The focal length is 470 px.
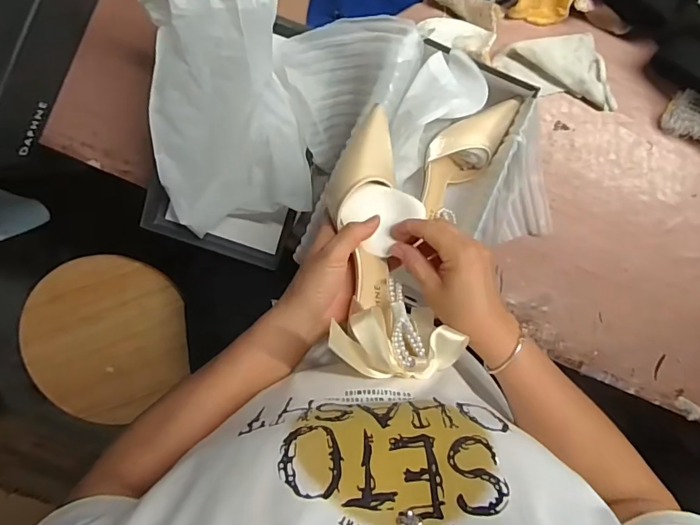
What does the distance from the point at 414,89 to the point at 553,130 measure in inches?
9.09

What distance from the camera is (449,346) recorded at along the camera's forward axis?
40.7 centimetres

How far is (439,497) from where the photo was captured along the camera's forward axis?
0.268 metres

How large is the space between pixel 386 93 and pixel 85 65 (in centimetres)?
40.9

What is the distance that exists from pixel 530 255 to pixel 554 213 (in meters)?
0.066

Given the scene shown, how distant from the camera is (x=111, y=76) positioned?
655 millimetres

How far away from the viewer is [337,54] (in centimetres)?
55.5

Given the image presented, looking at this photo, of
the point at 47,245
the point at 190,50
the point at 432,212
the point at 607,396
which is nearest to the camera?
the point at 190,50

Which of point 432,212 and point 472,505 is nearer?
point 472,505

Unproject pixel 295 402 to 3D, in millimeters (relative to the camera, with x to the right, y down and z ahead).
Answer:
(-40, 104, 351)

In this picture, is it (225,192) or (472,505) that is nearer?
(472,505)

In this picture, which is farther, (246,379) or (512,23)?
(512,23)

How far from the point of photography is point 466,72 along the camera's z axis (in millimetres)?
528

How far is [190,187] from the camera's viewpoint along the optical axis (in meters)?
0.599

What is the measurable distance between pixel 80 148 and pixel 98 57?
123mm

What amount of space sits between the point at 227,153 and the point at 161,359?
1.354 feet

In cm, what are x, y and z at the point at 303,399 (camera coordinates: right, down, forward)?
(-3.5, 10.3, 35.6)

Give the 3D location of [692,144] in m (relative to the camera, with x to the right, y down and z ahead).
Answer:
(0.471, -0.162, 0.615)

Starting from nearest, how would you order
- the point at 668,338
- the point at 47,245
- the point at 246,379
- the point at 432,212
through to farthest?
the point at 246,379, the point at 432,212, the point at 668,338, the point at 47,245

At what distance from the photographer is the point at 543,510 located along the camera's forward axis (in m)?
0.254

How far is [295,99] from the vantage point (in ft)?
1.882

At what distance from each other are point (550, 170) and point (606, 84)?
5.10 inches

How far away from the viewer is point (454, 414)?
0.321 meters
